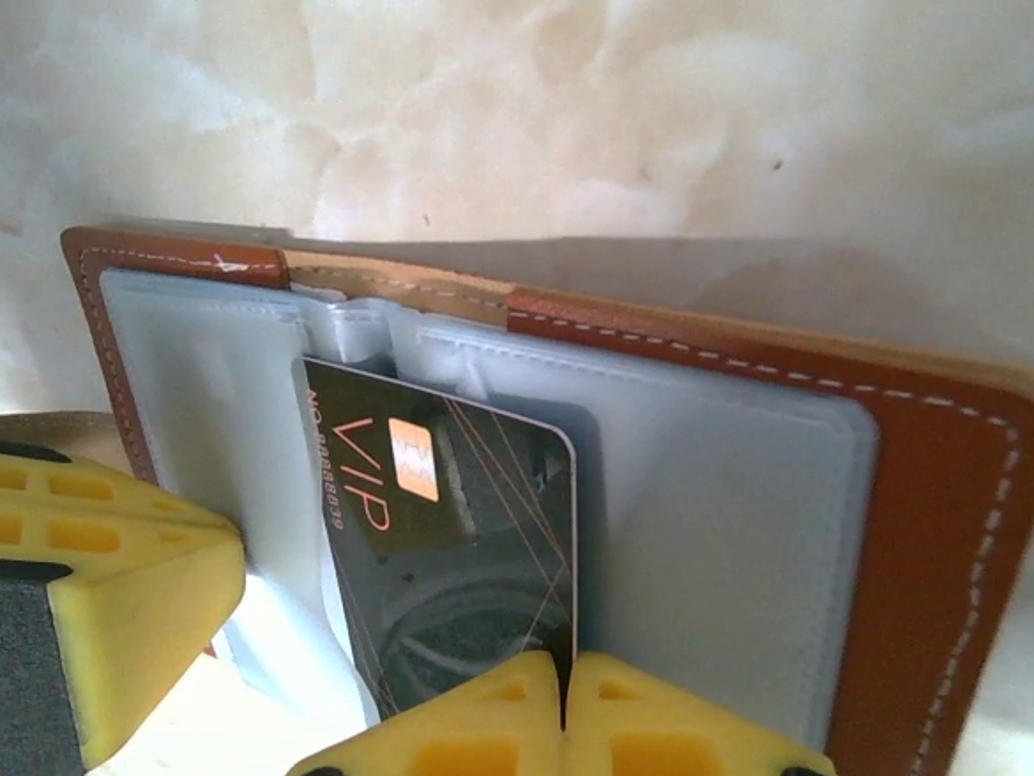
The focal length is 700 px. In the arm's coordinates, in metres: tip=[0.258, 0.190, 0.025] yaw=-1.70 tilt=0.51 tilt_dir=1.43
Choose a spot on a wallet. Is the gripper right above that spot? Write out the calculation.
Wallet: at (951, 509)
Where the gripper would land: (601, 642)
Offset right in the picture ≈ 0.039 m
Offset up in the picture ≈ 0.033 m
Picture right, in the arm's axes = (cos(yaw), sin(yaw)) = (cos(-1.70), sin(-1.70)) = (-0.129, -0.992)
Picture up, in the arm's axes = (-sin(yaw), cos(yaw)) = (0.992, -0.129)
Move = offset right × picture right + offset up × picture up = 0.039 × (-0.129, -0.992) + 0.033 × (0.992, -0.129) = (0.028, -0.043) m
Goal = tip + move = (0.258, 0.190) + (0.028, -0.043) = (0.286, 0.147) m
Length of the move = √(0.028² + (-0.043)²) = 0.051 m
Lined up (within 0.02 m)? 0.051 ≥ 0.02, so no
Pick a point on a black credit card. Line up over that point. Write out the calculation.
Black credit card: at (440, 527)
Where the gripper would land: (601, 642)
Offset right in the picture ≈ -0.024 m
Offset up in the picture ≈ 0.015 m
Picture right, in the arm's axes = (cos(yaw), sin(yaw)) = (cos(-1.70), sin(-1.70)) = (-0.129, -0.992)
Picture up, in the arm's axes = (-sin(yaw), cos(yaw)) = (0.992, -0.129)
Move = offset right × picture right + offset up × picture up = -0.024 × (-0.129, -0.992) + 0.015 × (0.992, -0.129) = (0.018, 0.022) m
Goal = tip + move = (0.258, 0.190) + (0.018, 0.022) = (0.276, 0.212) m
Length of the move = √(0.018² + 0.022²) = 0.028 m
Lined up to begin with (within 0.02 m)? 0.028 ≥ 0.02, so no
